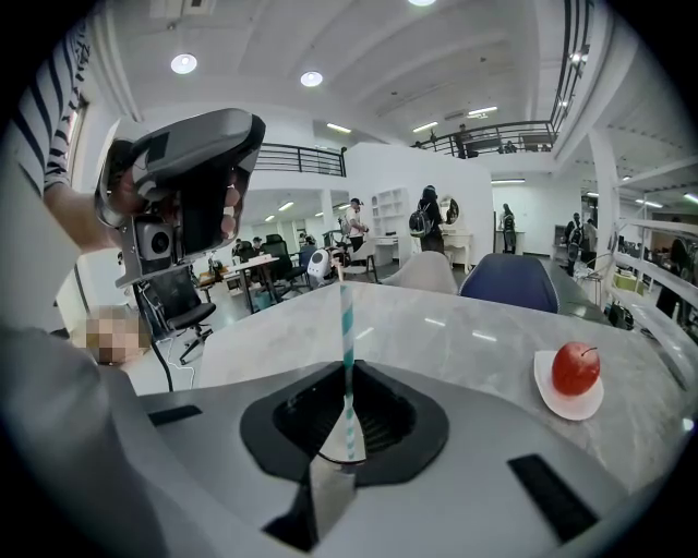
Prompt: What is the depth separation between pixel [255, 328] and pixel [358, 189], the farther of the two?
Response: 4.01 metres.

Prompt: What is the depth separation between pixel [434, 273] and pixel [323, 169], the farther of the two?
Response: 3.58 metres.

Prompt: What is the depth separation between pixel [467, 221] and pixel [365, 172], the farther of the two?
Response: 1.29 metres.

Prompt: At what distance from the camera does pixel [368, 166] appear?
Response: 4.01 metres.

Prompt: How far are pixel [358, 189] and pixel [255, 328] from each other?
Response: 4.93 metres.

